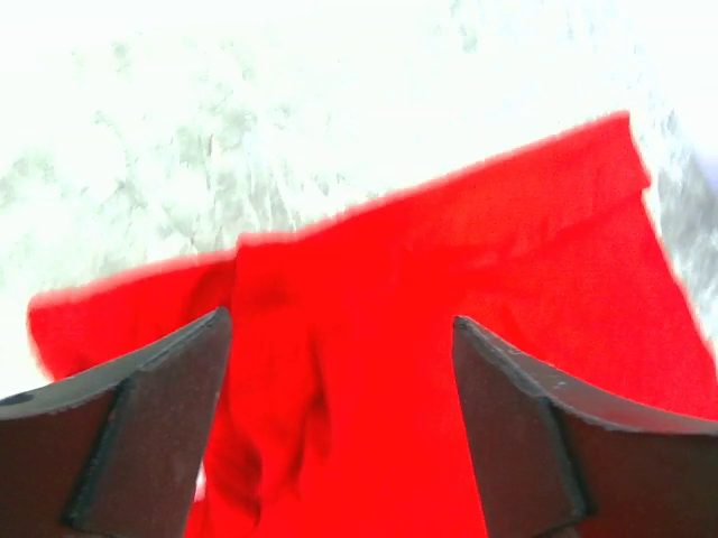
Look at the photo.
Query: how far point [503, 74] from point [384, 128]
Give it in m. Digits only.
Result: 0.167
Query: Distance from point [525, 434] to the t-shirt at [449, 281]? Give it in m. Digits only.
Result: 0.272
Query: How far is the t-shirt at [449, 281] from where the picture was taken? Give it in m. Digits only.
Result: 0.352
